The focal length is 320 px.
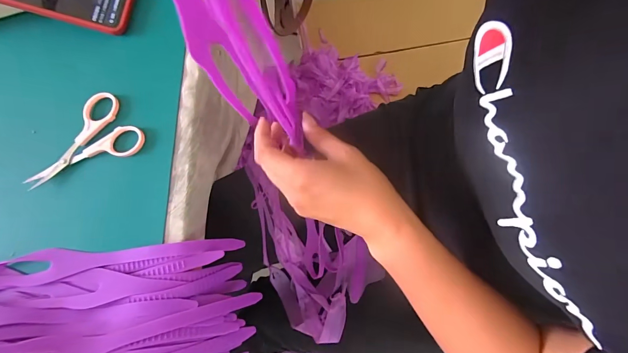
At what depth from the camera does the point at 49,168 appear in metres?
0.308

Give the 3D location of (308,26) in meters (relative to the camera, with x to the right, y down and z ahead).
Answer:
(-0.014, -0.385, 0.833)

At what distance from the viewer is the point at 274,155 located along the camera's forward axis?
26.6cm

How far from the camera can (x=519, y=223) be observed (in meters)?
0.235

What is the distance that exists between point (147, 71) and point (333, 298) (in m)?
0.372

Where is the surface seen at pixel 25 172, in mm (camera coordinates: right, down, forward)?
(-277, -4, 311)

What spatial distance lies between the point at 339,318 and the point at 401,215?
0.855 feet

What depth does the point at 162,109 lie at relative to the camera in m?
0.321

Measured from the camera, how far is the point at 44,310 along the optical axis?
27.4 cm

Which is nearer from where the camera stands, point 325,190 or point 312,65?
point 325,190

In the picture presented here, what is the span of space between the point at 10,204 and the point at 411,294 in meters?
0.382

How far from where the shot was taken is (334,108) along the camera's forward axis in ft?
2.580

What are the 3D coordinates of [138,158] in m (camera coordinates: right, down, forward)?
(-0.169, -0.017, 0.313)

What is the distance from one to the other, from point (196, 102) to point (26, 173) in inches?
6.83

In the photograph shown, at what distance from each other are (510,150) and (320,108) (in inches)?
23.09

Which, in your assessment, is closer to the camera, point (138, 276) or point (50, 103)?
point (138, 276)

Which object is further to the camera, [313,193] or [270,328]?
[270,328]

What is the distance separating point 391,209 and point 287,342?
0.405 m

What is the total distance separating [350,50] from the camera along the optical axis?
2.905ft

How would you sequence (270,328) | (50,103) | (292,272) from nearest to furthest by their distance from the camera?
(50,103) → (292,272) → (270,328)

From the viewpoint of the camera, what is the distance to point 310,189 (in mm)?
255

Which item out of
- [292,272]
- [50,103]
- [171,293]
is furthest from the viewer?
[292,272]

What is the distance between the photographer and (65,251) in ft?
0.975
